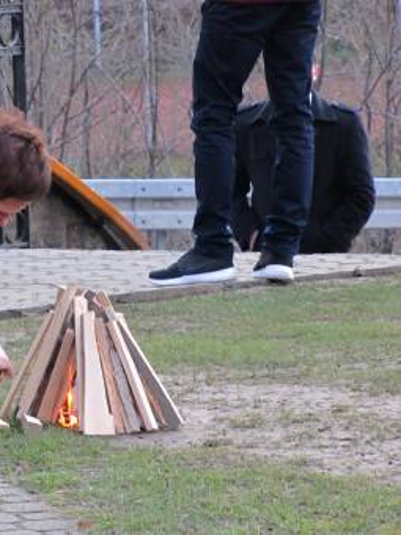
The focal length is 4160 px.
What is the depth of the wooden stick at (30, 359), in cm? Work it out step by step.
Endpoints: (49, 311), (2, 419)
True size ≈ 34.7 cm
Apparent size = √((49 − 2)² + (419 − 311)²) = 118 px
Depth = focal length × true size ÷ apparent size = 4160 × 34.7 ÷ 118 = 1223.3 cm
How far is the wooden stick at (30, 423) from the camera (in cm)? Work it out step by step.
Endpoints: (20, 423), (42, 423)
True size ≈ 6.5 cm
Apparent size = 42 − 20 = 22 px
Depth = focal length × true size ÷ apparent size = 4160 × 6.5 ÷ 22 = 1229.1 cm
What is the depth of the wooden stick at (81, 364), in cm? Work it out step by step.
Endpoints: (80, 295), (81, 431)
True size ≈ 39.1 cm
Apparent size = √((81 − 80)² + (431 − 295)²) = 136 px
Depth = focal length × true size ÷ apparent size = 4160 × 39.1 ÷ 136 = 1196.0 cm
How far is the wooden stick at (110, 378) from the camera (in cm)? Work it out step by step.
Endpoints: (96, 319), (123, 434)
True size ≈ 34.0 cm
Apparent size = √((123 − 96)² + (434 − 319)²) = 118 px
Depth = focal length × true size ÷ apparent size = 4160 × 34.0 ÷ 118 = 1198.6 cm
